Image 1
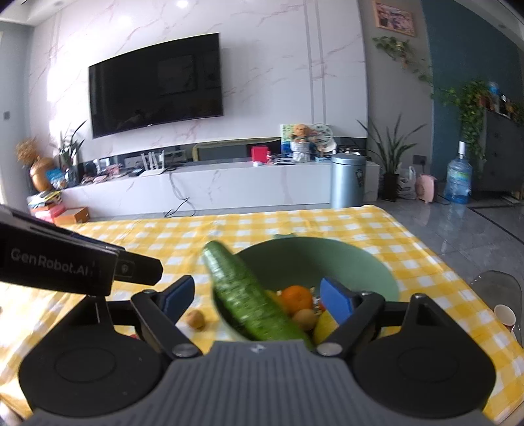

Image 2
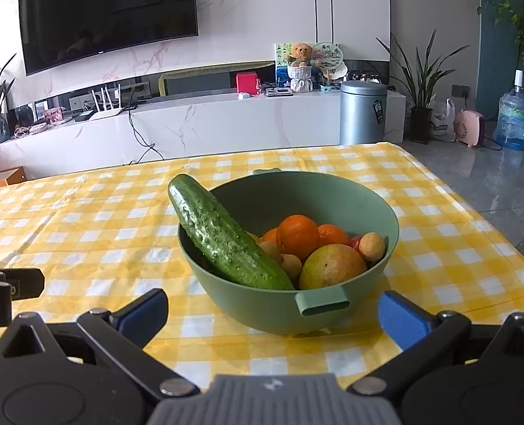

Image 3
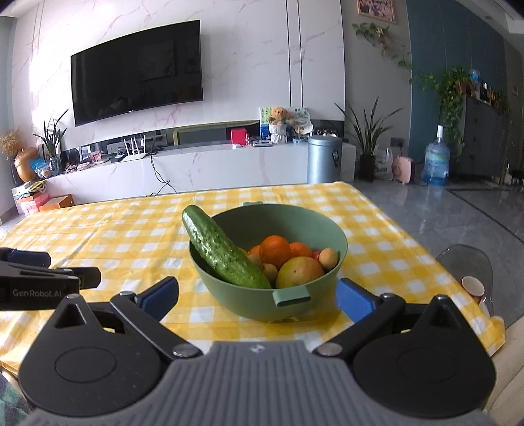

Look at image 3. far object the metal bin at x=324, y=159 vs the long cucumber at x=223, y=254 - the metal bin
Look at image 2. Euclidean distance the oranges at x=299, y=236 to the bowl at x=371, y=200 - 0.09 meters
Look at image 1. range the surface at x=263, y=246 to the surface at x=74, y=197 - 2.29 meters
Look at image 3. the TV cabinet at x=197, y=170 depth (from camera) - 1.82 meters
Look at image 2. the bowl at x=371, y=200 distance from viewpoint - 0.32 meters
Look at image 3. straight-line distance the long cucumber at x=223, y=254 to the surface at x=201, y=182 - 1.68 meters
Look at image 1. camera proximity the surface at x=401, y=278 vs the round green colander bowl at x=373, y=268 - the round green colander bowl at x=373, y=268
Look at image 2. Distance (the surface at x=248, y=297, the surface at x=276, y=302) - 0.02 meters
